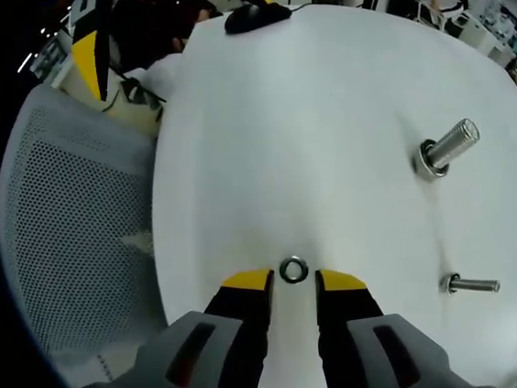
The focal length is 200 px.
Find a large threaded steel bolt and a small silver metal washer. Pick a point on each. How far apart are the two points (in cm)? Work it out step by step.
Large threaded steel bolt: pixel (445, 149), depth: about 10.6 cm
Small silver metal washer: pixel (294, 270), depth: about 12.3 cm
Difference in the image plane: about 14.1 cm
Depth difference = 12.3 - 10.6 = 1.7 cm
Straight-line distance = sqrt(difference in the image plane^2 + depth difference^2) = sqrt(14.1^2 + 1.7^2) = 14.2 cm
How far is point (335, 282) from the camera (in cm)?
8.9
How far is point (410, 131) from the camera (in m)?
0.154
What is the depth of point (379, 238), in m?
0.127
